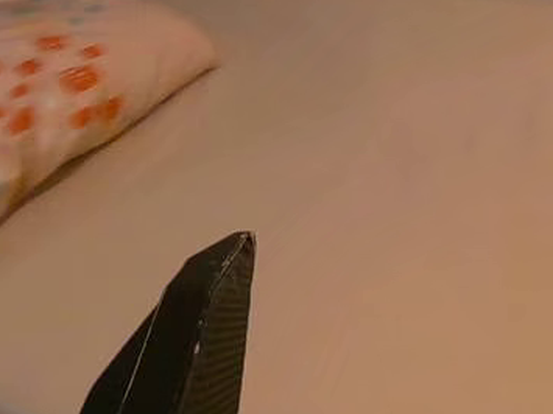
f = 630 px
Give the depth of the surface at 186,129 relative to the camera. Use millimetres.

791 mm

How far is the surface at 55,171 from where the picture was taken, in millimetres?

779 mm

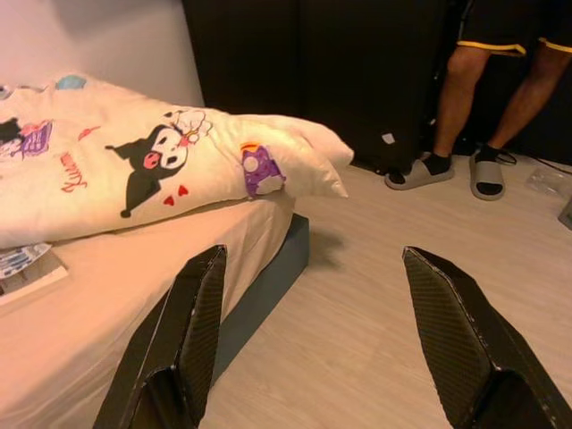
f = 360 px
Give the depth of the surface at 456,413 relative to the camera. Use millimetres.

81 mm

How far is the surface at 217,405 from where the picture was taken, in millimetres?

837 mm

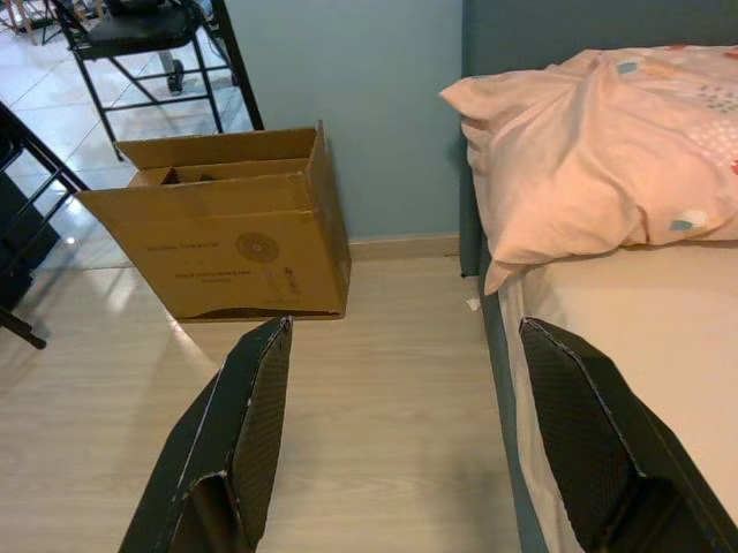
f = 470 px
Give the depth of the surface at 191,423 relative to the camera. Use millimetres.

75 mm

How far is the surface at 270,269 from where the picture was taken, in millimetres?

949 mm

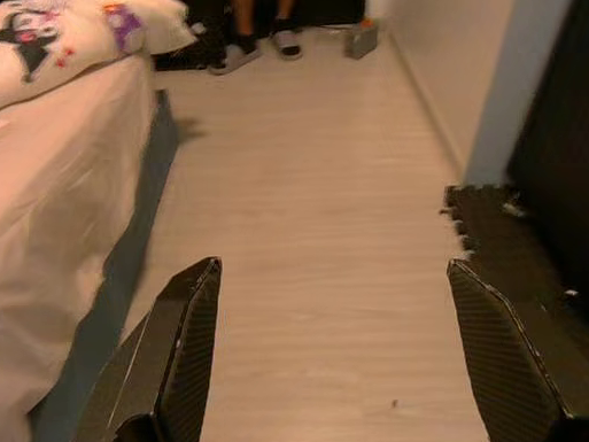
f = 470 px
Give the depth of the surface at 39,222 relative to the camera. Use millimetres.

753 mm

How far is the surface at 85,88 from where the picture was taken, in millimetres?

1052 mm

